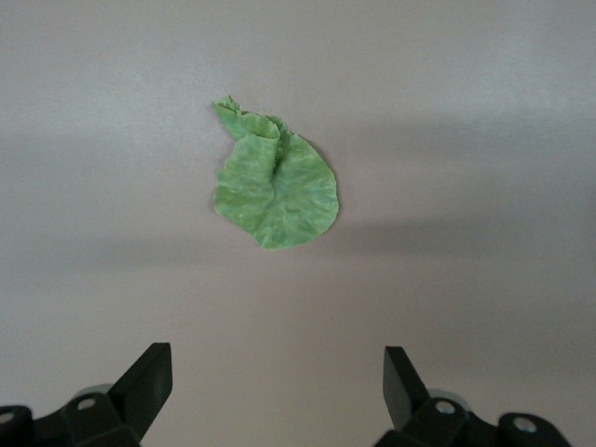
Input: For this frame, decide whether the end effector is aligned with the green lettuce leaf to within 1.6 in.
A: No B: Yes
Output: A: No
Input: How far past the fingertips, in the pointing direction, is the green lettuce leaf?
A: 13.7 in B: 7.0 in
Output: B: 7.0 in
